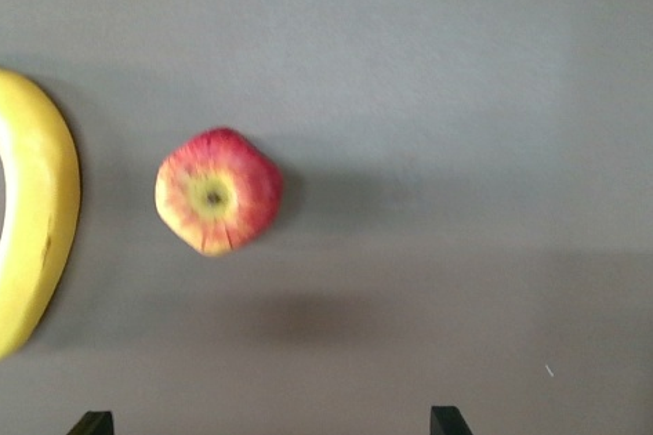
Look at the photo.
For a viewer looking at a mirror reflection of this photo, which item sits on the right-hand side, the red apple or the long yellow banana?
the long yellow banana

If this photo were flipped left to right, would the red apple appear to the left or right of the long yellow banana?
left

